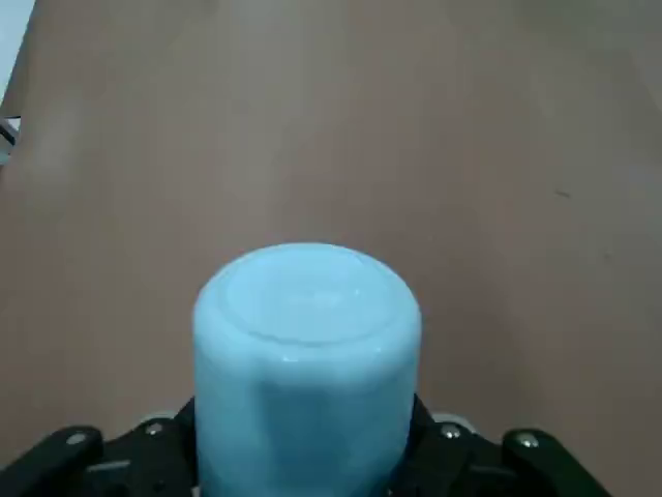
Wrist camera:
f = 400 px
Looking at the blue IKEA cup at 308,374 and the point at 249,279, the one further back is the point at 249,279.
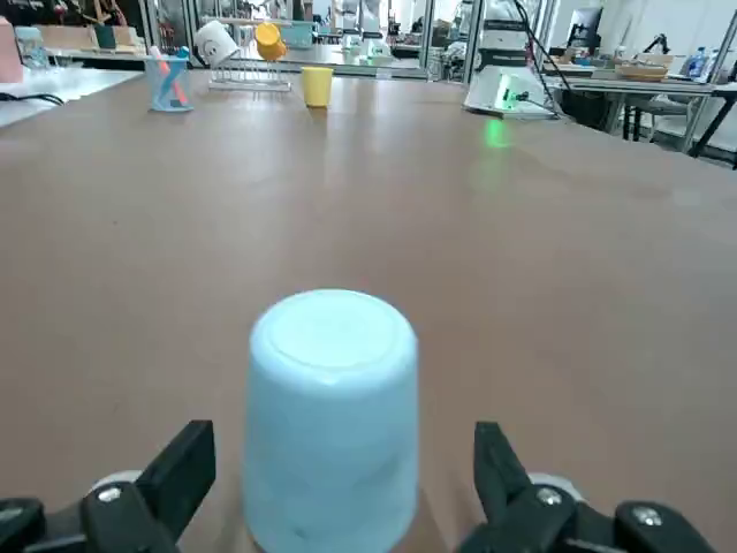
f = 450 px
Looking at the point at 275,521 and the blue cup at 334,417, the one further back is the point at 275,521.
